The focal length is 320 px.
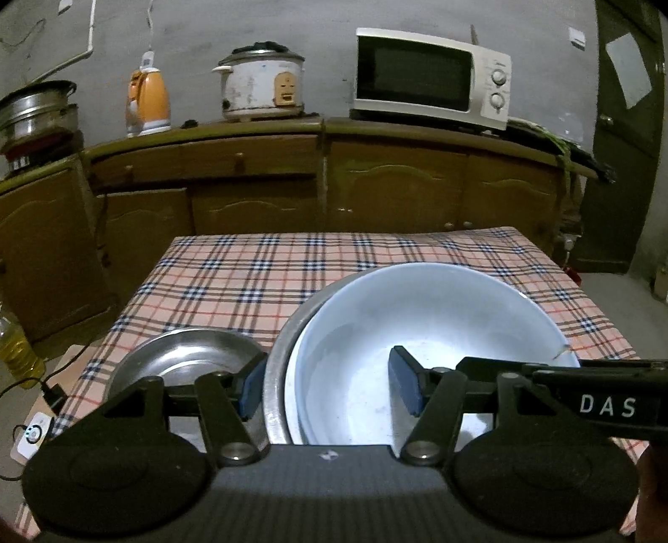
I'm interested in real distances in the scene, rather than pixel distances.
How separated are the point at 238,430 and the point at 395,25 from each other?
1.296 metres

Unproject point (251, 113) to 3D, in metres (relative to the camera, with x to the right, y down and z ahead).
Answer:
(-0.232, -0.450, 0.790)

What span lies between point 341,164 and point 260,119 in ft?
0.968

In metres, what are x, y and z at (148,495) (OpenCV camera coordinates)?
(-0.036, 0.042, 0.040)

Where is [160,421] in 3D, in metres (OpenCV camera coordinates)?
(-0.044, 0.038, 0.065)

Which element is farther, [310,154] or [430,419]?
[310,154]

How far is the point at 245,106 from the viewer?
0.779 metres

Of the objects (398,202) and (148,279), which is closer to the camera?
(148,279)

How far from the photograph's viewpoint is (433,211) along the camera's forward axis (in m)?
0.788

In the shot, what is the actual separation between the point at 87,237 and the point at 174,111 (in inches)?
24.32

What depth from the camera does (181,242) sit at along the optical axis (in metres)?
0.630

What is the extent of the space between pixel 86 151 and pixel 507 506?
1.098m

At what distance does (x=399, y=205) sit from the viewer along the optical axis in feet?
2.568

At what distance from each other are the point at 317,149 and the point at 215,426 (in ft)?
2.359

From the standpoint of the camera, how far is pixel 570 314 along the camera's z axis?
44.2 centimetres

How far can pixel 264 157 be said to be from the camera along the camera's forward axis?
707 mm

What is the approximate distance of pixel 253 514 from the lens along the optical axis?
0.136 feet

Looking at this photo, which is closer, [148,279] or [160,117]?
[148,279]

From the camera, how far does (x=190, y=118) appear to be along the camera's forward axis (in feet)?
3.485

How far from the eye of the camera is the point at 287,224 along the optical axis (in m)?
0.814

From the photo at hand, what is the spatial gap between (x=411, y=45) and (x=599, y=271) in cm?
174.7

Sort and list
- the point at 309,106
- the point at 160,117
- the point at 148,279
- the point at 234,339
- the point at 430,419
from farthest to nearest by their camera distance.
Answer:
the point at 309,106, the point at 160,117, the point at 148,279, the point at 234,339, the point at 430,419

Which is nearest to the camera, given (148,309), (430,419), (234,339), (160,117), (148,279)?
(430,419)
